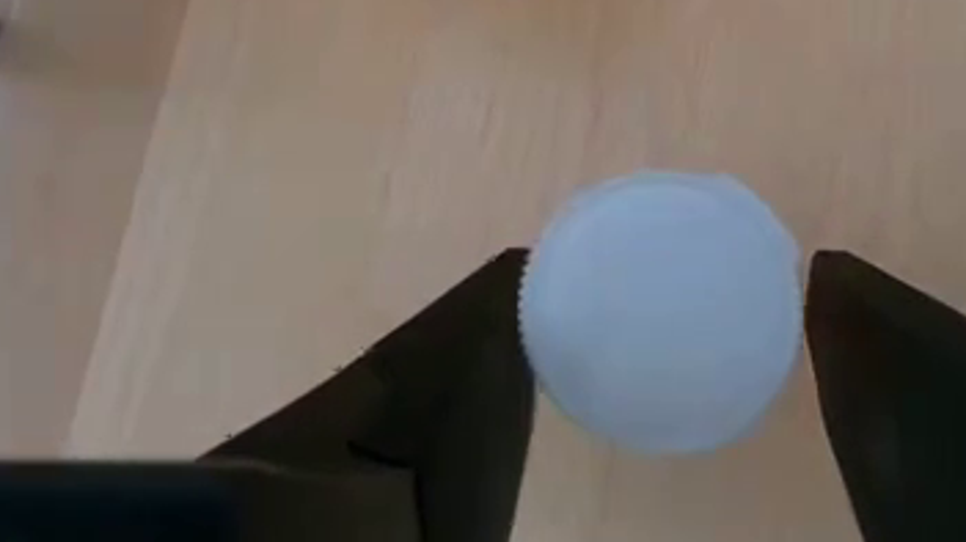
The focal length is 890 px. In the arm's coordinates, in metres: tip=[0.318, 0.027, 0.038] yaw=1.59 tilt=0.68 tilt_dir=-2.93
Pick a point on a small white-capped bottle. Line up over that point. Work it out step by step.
Small white-capped bottle: at (664, 309)
Spot straight below the gripper: (673, 305)
Gap right in the picture ≈ 0.001 m
Gap up in the picture ≈ -0.005 m
Picture right, in the arm's axes = (cos(yaw), sin(yaw)) = (cos(1.59), sin(1.59)) = (-0.019, 1.000)
Picture up, in the arm's axes = (-sin(yaw), cos(yaw)) = (-1.000, -0.019)
Move = gap right × picture right + gap up × picture up = 0.001 × (-0.019, 1.000) + (-0.005) × (-1.000, -0.019) = (0.005, 0.001) m
New position = tip + move = (0.318, 0.027) + (0.005, 0.001) = (0.323, 0.028) m
Distance to move = √(0.005² + 0.001²) = 0.005 m
Lined up before moving (within 0.02 m)? 0.005 < 0.02, so yes
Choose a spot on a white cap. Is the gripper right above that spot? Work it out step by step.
White cap: at (560, 331)
Spot straight below the gripper: (673, 305)
Gap right in the picture ≈ -0.009 m
Gap up in the picture ≈ -0.007 m
Picture right, in the arm's axes = (cos(yaw), sin(yaw)) = (cos(1.59), sin(1.59)) = (-0.019, 1.000)
Picture up, in the arm's axes = (-sin(yaw), cos(yaw)) = (-1.000, -0.019)
Move = gap right × picture right + gap up × picture up = -0.009 × (-0.019, 1.000) + (-0.007) × (-1.000, -0.019) = (0.007, -0.009) m
New position = tip + move = (0.318, 0.027) + (0.007, -0.009) = (0.325, 0.018) m
Distance to move = √(0.007² + (-0.009)²) = 0.011 m
Lined up (within 0.02 m)? 0.011 < 0.02, so yes
